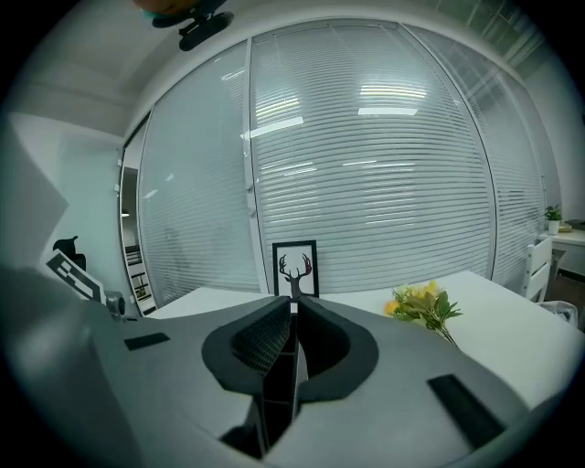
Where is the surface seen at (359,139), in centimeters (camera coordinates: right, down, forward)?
(23.3, -32.5, 40.5)

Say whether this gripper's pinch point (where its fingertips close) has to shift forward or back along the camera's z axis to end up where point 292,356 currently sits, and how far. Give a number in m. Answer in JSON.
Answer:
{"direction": "forward", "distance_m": 0.033}

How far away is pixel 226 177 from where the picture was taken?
53.6cm

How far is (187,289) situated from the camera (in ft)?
2.205

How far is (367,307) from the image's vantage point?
0.349 metres

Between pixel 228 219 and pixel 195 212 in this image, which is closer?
pixel 228 219

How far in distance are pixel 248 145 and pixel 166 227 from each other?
69.6 centimetres

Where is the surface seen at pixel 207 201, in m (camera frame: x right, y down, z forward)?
(-0.397, -0.140, 0.571)

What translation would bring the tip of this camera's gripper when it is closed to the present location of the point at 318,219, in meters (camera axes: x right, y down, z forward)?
(0.093, -0.094, 0.358)

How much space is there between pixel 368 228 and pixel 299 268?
26.7 cm

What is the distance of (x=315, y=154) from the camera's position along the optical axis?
0.447m

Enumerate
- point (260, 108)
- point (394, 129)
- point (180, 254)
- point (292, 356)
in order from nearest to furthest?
point (292, 356) < point (394, 129) < point (260, 108) < point (180, 254)

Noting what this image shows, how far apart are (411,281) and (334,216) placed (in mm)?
381

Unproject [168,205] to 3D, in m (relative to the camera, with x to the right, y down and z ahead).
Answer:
(-0.742, -0.159, 0.652)

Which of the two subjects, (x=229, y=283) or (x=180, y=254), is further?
(x=180, y=254)

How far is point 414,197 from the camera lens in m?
0.379

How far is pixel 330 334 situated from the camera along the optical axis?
0.065 m

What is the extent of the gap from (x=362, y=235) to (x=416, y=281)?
0.286 m

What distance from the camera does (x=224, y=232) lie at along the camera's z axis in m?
0.560

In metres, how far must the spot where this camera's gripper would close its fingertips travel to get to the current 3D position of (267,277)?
0.440

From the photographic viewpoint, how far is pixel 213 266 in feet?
1.954

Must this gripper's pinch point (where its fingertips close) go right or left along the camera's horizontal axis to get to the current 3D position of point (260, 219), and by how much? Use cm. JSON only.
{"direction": "left", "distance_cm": 11.4}

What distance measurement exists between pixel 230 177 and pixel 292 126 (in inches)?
12.63

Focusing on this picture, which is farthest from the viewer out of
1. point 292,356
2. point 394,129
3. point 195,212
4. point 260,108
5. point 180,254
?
point 180,254

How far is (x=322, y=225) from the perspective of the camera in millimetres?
463

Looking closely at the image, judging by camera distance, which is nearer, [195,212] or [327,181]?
[327,181]

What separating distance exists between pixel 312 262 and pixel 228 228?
1.211 ft
